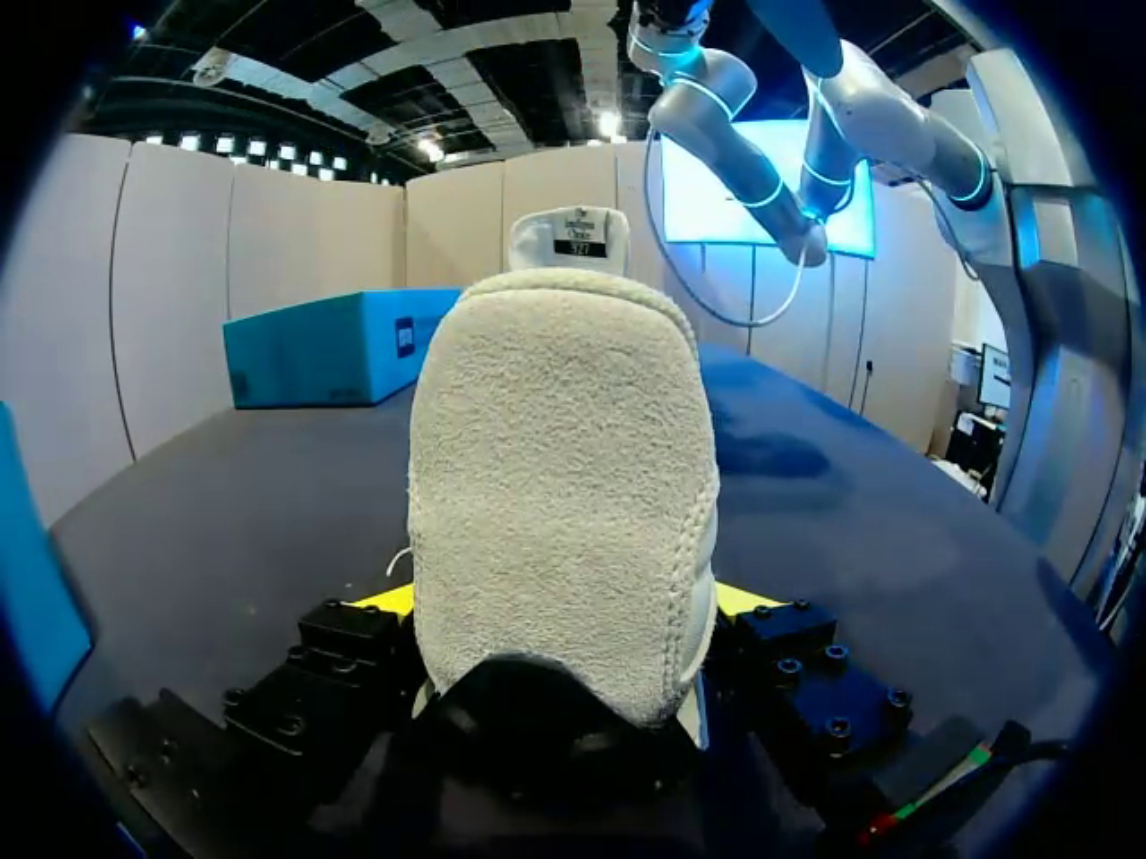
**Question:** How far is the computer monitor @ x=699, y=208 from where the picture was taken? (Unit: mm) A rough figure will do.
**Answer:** about 1539 millimetres

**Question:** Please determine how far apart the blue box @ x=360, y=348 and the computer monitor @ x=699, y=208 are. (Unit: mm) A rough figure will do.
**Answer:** about 1774 millimetres

